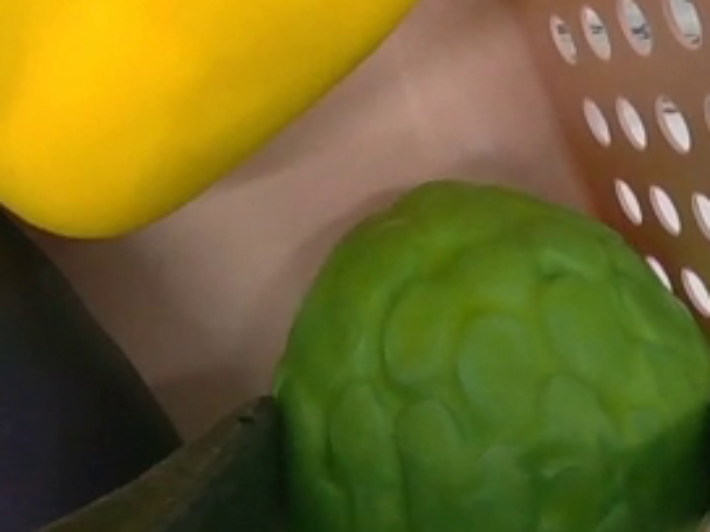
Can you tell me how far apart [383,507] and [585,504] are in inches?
1.03

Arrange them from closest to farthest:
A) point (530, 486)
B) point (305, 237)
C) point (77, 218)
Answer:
1. point (530, 486)
2. point (77, 218)
3. point (305, 237)

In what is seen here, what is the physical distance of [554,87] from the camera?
0.185 meters

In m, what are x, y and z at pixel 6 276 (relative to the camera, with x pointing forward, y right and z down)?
(0.151, -0.047, 0.002)

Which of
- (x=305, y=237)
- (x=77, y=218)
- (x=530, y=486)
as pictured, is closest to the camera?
(x=530, y=486)

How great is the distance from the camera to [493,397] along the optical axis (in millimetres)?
129

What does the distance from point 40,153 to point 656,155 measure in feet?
0.282

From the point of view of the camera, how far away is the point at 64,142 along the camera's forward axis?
141mm

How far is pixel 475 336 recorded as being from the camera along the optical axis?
0.435ft

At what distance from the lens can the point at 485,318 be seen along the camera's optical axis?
0.438ft

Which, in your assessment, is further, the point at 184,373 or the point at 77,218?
the point at 184,373

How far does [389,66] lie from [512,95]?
0.076 feet

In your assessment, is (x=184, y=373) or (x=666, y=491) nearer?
(x=666, y=491)

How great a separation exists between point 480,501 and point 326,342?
0.033 metres

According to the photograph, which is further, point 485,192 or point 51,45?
point 485,192

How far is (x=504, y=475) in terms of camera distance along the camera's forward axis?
0.127m

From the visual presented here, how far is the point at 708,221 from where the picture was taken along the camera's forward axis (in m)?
0.146

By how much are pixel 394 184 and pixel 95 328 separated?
59 millimetres

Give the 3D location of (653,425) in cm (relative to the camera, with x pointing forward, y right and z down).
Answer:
(12.9, 3.9, 2.1)

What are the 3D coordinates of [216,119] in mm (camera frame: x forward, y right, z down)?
(138, -17, -19)

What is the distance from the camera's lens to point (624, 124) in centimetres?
15.9

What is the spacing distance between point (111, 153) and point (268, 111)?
2.1 cm

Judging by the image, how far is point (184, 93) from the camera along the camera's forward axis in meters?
0.135
